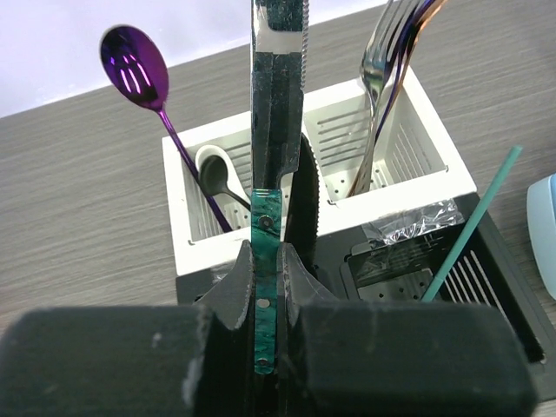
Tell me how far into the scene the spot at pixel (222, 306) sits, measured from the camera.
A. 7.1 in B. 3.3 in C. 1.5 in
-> B. 3.3 in
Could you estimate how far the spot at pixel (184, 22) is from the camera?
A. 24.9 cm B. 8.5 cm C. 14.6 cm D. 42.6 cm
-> D. 42.6 cm
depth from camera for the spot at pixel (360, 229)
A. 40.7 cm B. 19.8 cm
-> B. 19.8 cm
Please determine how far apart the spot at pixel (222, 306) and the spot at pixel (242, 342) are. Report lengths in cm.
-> 1.8 cm
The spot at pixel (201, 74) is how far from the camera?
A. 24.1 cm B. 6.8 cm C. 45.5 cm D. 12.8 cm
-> C. 45.5 cm
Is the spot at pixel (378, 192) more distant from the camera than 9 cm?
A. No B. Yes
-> B. Yes
